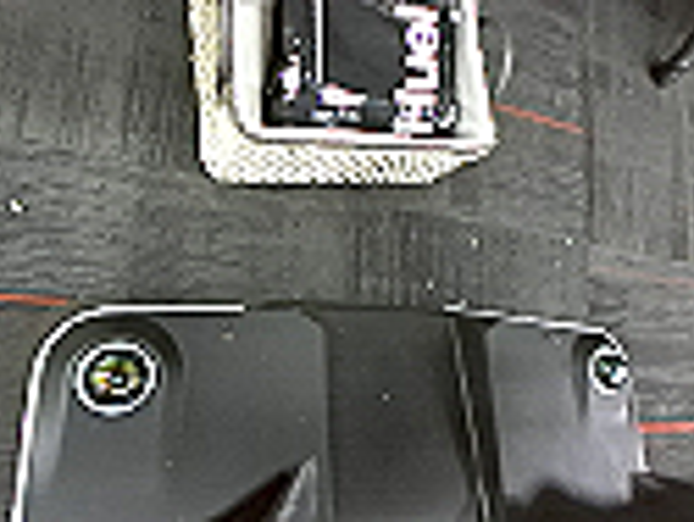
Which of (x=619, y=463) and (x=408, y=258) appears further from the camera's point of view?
(x=408, y=258)

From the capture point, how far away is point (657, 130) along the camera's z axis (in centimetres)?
118.1

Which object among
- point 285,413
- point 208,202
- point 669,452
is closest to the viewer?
point 285,413

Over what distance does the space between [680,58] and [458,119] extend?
0.787 m

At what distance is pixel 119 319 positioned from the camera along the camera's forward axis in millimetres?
394

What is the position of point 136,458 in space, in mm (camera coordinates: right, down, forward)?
(-154, 145, 370)

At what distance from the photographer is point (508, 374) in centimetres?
53.5

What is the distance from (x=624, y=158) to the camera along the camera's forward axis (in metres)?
1.113

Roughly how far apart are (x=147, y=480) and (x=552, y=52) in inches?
43.36

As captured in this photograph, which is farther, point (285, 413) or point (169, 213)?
point (169, 213)

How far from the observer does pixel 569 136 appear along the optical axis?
104.7cm

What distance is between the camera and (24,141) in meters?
0.635

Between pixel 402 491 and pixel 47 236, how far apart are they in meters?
0.516

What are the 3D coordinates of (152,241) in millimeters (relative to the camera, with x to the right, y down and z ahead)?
(-257, -25, 678)

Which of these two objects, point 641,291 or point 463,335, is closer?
point 463,335

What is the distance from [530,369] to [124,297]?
0.509 m

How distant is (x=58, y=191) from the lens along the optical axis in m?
0.641

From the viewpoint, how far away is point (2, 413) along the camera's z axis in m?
0.584

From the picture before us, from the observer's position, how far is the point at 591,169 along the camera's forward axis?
3.477 ft

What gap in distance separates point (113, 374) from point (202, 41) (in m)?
0.487

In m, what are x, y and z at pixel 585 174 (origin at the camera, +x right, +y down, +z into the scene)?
(0.516, -0.186, 1.048)

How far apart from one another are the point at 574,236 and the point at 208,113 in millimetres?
751

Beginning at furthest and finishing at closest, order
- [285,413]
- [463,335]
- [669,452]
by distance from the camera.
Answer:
[669,452], [463,335], [285,413]
